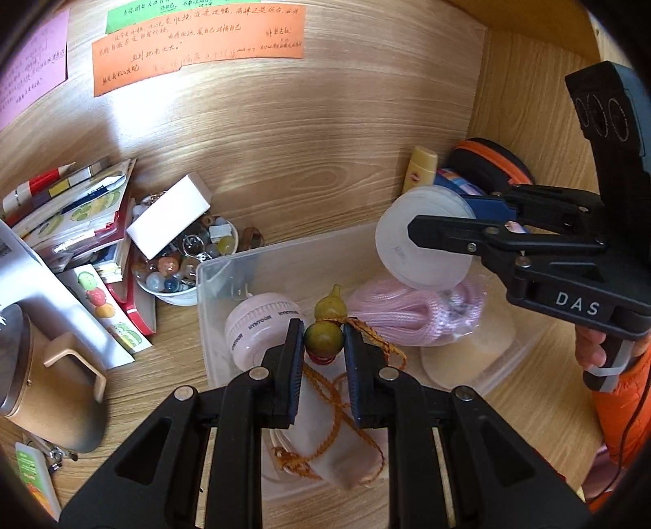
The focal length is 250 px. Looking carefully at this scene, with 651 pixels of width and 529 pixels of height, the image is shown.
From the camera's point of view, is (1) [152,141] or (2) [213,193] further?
(2) [213,193]

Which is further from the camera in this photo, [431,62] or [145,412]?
[431,62]

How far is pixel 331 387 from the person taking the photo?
0.11 meters

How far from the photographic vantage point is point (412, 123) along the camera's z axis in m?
0.31

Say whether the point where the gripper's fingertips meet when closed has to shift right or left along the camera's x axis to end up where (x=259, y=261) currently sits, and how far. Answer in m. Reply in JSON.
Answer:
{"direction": "left", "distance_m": 0.048}

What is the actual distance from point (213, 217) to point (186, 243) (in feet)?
0.15

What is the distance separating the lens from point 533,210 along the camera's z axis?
0.11 meters

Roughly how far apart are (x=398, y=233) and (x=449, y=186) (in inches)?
9.21

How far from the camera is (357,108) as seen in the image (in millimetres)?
259

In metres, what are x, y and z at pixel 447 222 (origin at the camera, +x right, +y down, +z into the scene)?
(0.062, -0.021, 0.115)

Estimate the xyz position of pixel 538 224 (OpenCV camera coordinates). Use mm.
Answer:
(136, -24, 114)

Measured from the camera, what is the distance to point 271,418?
6.6cm

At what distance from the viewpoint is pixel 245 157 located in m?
0.24

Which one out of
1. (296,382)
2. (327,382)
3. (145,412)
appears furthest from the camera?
(145,412)

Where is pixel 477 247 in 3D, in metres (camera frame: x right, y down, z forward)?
(0.072, -0.007, 0.102)

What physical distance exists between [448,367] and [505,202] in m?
0.12

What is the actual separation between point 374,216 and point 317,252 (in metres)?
0.19

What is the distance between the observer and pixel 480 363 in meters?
0.14

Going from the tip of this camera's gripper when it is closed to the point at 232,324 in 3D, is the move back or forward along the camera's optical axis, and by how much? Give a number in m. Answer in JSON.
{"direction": "forward", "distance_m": 0.022}

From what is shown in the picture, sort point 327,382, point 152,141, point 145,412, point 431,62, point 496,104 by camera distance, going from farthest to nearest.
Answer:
point 496,104, point 431,62, point 152,141, point 145,412, point 327,382

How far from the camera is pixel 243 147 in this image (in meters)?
0.23

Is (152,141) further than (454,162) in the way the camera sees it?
No

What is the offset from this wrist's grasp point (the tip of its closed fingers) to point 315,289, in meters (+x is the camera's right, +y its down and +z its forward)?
(-0.008, -0.010, 0.098)

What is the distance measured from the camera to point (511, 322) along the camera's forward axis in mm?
147

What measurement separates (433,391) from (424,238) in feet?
0.28

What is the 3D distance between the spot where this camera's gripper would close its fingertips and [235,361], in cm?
6.5

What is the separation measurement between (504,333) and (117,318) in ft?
0.98
